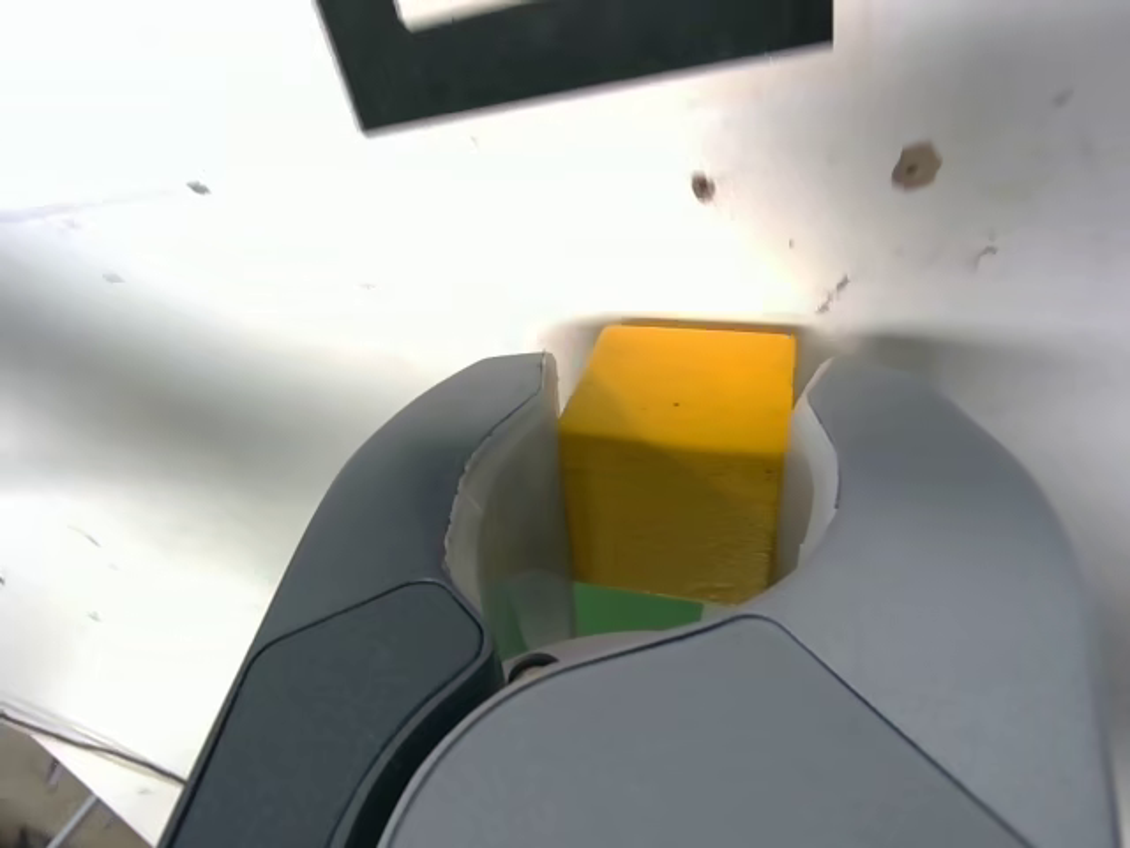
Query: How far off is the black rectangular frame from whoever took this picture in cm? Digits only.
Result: 14.2
